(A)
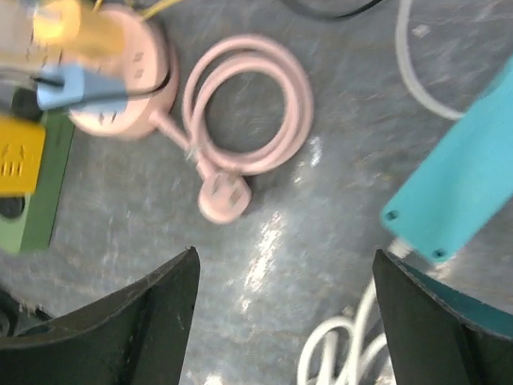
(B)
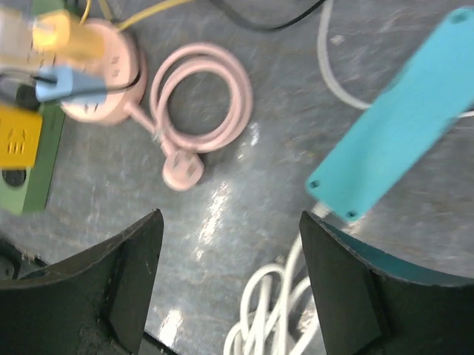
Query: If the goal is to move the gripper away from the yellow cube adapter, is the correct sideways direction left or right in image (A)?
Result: right
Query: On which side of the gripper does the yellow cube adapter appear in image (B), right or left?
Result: left
